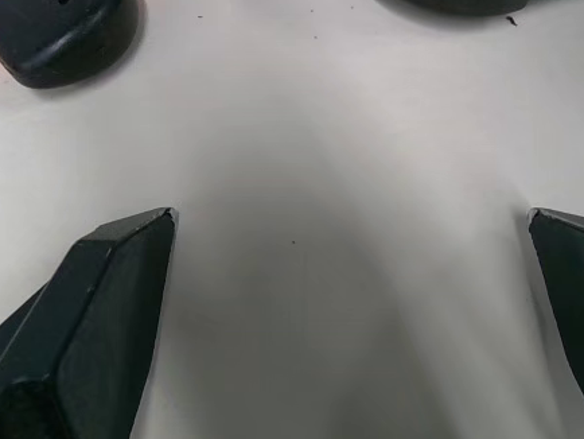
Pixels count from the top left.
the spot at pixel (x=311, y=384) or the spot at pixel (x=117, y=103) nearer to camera The spot at pixel (x=311, y=384)
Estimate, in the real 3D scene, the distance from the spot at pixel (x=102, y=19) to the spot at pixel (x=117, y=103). About 0.018m
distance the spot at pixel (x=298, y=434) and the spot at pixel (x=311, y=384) About 0.008m
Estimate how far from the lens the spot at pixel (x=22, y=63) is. About 0.108m
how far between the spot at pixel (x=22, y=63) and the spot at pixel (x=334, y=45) About 0.068m
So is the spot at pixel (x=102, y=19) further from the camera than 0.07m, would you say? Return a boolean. True
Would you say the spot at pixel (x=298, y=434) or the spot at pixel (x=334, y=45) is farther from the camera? The spot at pixel (x=334, y=45)
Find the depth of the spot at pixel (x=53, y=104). About 0.120m
